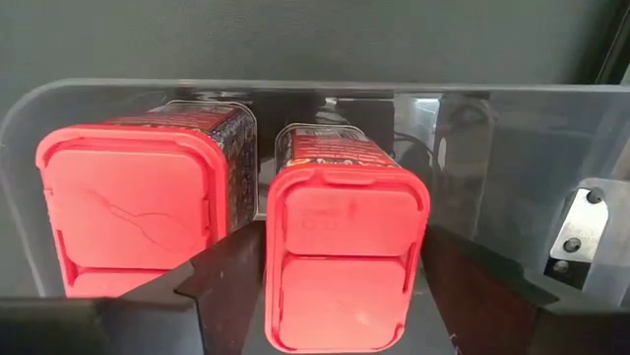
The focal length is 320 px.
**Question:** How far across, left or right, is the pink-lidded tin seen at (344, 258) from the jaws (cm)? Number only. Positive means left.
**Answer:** 0.3

